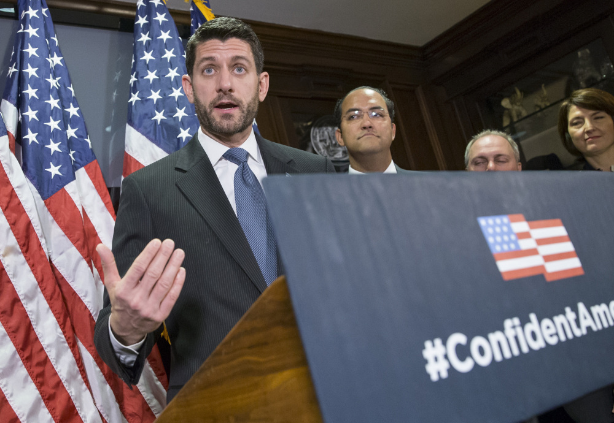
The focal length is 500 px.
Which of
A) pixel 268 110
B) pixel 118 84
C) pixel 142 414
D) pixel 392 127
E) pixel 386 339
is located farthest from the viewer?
pixel 268 110

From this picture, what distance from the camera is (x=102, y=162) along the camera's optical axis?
278cm

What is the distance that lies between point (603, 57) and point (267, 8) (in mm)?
2425

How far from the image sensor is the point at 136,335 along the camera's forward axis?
83cm

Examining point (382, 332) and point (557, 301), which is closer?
point (382, 332)

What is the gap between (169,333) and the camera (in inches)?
44.0

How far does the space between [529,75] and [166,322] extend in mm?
3786

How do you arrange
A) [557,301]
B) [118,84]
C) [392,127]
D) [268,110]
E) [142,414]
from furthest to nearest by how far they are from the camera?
[268,110]
[118,84]
[392,127]
[142,414]
[557,301]

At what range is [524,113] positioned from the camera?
4.05m

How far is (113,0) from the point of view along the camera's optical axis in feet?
10.1

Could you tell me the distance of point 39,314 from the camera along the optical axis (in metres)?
1.97

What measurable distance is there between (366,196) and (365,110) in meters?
1.99

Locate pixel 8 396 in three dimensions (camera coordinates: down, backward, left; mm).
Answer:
(677, -1821, 1093)

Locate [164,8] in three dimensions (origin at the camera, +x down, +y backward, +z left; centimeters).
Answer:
(-114, -279, 80)

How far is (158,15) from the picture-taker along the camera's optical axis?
2764 millimetres

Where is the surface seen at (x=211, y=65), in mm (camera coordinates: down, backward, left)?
(-420, -1429, 274)

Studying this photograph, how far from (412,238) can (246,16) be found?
338cm

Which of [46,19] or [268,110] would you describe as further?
[268,110]

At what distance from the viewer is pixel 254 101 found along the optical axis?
143cm

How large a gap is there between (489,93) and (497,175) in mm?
4017

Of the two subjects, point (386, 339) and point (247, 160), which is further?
point (247, 160)

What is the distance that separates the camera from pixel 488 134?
249 cm

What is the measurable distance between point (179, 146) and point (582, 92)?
2.09m
